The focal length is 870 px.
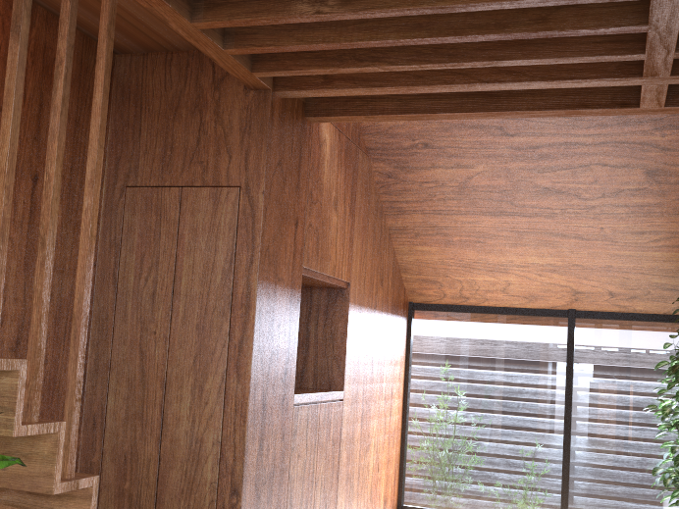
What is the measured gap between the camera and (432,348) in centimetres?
662

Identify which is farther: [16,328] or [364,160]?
[364,160]

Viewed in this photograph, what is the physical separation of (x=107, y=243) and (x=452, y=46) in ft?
6.01

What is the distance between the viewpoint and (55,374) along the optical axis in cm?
379

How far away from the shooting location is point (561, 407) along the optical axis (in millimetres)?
6287

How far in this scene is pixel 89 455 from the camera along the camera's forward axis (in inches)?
156

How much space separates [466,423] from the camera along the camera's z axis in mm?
6469

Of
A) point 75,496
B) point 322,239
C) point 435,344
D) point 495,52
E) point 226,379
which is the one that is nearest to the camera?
point 75,496

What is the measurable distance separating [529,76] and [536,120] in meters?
1.40

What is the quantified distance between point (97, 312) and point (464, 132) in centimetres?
240

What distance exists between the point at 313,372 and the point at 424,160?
1474 millimetres

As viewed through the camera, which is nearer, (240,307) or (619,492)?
(240,307)

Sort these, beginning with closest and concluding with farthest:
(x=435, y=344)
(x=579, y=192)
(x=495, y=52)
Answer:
(x=495, y=52)
(x=579, y=192)
(x=435, y=344)

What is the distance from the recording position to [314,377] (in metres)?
5.18

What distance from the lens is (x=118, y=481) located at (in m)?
3.90

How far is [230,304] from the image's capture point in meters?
3.85

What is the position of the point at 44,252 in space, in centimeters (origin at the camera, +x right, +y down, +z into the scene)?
(-84, -1, 244)

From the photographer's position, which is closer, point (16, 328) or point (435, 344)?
point (16, 328)

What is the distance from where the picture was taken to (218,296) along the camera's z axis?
387 centimetres

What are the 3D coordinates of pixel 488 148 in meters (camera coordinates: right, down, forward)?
(0.88, -0.63, 5.23)

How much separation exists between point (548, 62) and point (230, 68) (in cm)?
129

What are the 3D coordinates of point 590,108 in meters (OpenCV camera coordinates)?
(1.12, -0.65, 3.95)

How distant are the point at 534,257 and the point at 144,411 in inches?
121
